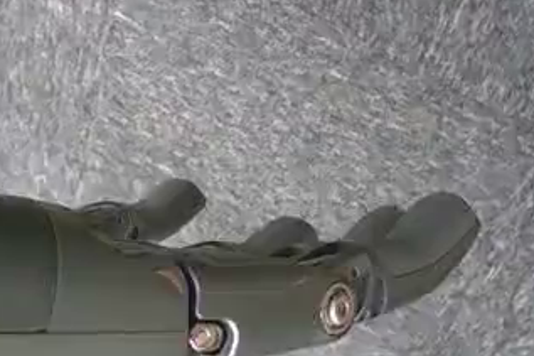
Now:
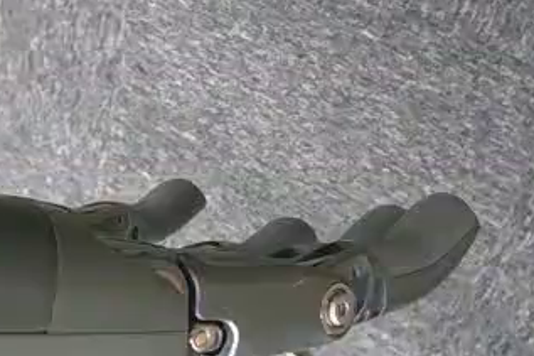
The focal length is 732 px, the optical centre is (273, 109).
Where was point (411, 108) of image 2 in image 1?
[379, 146]
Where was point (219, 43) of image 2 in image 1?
[194, 78]
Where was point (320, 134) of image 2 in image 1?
[292, 168]
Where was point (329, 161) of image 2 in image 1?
[300, 194]
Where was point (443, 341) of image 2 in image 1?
out of view
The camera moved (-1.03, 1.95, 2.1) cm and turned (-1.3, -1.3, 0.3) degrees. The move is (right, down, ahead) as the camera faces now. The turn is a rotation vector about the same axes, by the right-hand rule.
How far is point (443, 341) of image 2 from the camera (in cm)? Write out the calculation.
In image 1: out of view, so can't triangulate
Estimated depth ≈ 79.8 cm
